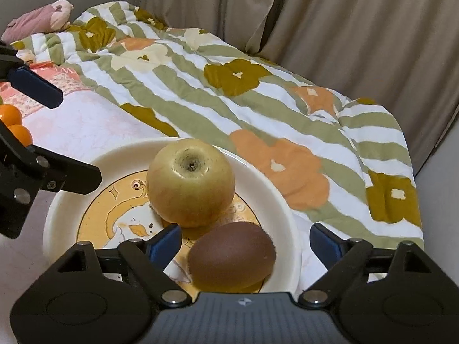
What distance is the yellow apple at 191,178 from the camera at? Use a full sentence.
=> From the lens, the yellow apple at 191,178 is about 0.169 m away.
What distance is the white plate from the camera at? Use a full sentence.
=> From the lens, the white plate is about 0.216 m away.
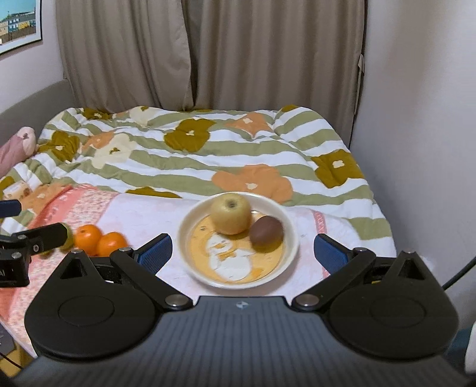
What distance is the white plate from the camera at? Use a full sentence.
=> From the lens, the white plate is about 0.423 m away.
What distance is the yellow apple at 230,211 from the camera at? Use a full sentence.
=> From the lens, the yellow apple at 230,211 is about 0.358 m away.
